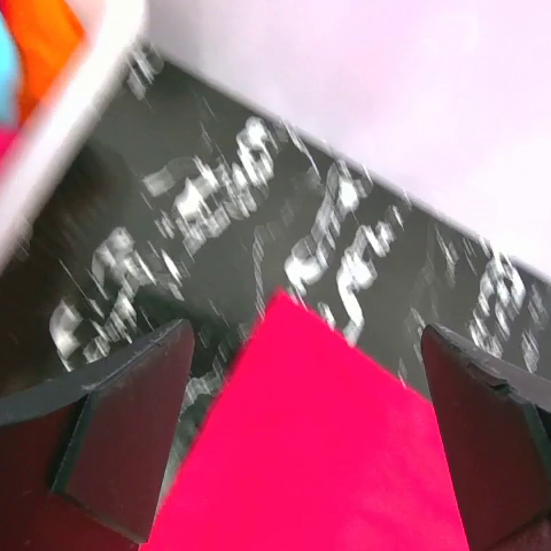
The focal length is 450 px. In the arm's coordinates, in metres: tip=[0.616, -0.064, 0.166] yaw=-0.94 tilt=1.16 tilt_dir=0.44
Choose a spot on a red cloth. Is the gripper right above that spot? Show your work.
Red cloth: pixel (317, 454)
Spot straight below the gripper: (214, 363)
Offset right in the picture ≈ 0.072 m
Offset up in the picture ≈ -0.056 m
Picture right, in the arm's axes = (cos(yaw), sin(yaw)) = (cos(-0.94), sin(-0.94)) = (0.590, -0.808)
Picture up, in the arm's axes = (-sin(yaw), cos(yaw)) = (0.808, 0.590)
Move = offset right · picture right + offset up · picture up = 0.072 · (0.590, -0.808) + (-0.056) · (0.808, 0.590) = (-0.003, -0.091) m
Target = tip + move = (0.616, -0.064) + (-0.003, -0.091) = (0.613, -0.155) m
Distance to move = √((-0.003)² + (-0.091)²) = 0.091 m
Lined up (within 0.02 m)? 0.091 ≥ 0.02, so no
